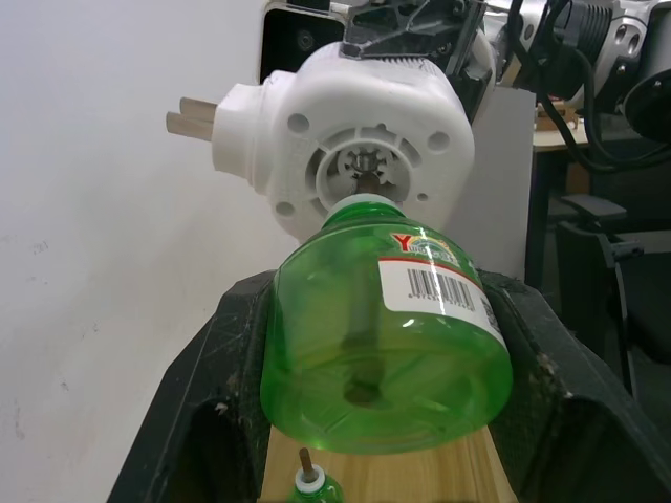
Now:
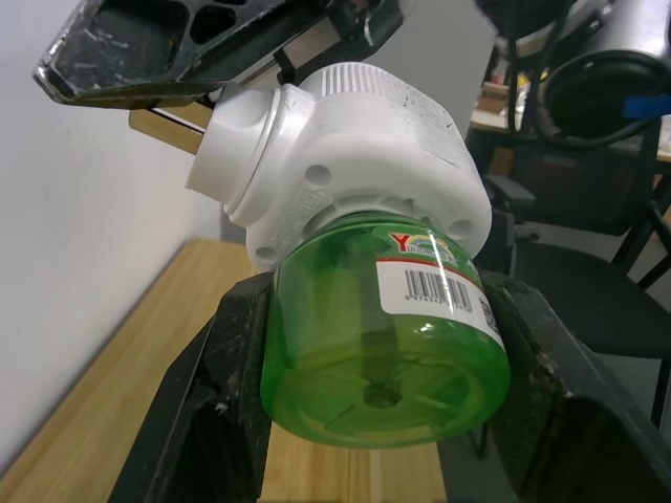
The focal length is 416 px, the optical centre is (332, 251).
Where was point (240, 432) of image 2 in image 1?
on the gripper
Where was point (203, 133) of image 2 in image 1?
moved
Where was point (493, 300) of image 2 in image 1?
on the gripper
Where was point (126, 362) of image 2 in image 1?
hidden
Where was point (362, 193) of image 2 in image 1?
moved
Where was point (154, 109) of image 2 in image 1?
moved
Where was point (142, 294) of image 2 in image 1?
hidden
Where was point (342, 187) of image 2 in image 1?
moved
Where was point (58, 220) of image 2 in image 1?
[181, 343]
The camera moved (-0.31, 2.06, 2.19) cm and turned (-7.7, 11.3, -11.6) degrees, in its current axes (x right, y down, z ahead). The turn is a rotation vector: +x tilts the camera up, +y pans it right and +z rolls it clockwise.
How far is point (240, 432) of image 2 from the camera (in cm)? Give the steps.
In image 1: it moves with the camera, so can't triangulate
Estimated depth: about 6.0 cm
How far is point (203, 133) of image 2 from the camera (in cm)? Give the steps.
In image 1: it moved, so can't triangulate
Estimated depth: about 8.7 cm
